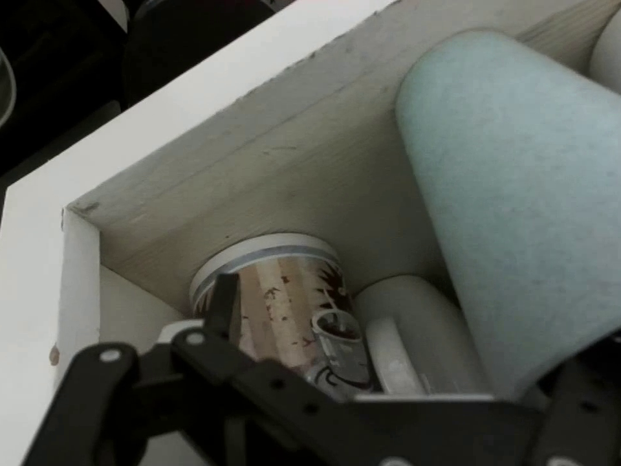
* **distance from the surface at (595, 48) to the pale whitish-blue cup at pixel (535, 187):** 114 millimetres
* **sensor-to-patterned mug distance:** 220 millimetres
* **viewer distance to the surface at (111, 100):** 592 millimetres
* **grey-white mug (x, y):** (425, 343)
